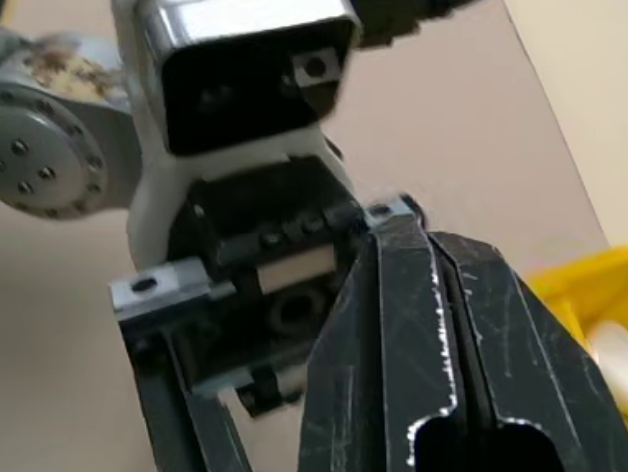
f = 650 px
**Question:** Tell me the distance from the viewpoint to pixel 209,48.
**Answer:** Depth: 0.115 meters.

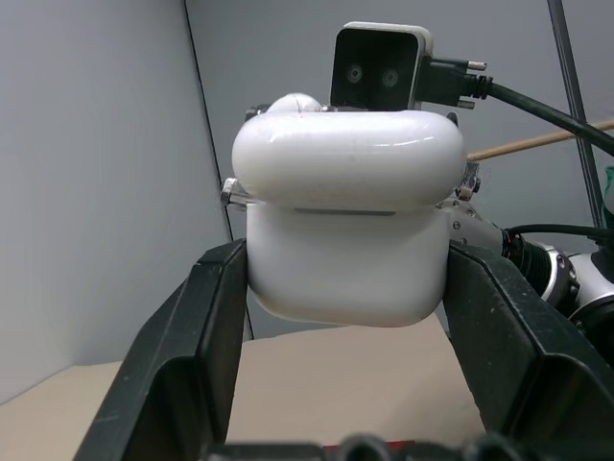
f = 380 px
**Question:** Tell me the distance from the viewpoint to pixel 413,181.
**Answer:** Depth: 0.074 meters.

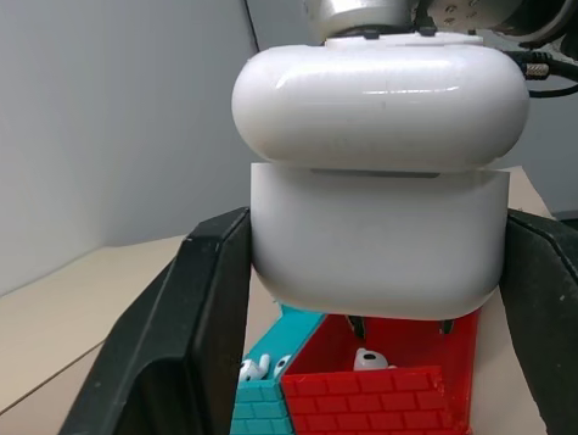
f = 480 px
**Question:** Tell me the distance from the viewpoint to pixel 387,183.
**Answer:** Depth: 0.086 meters.

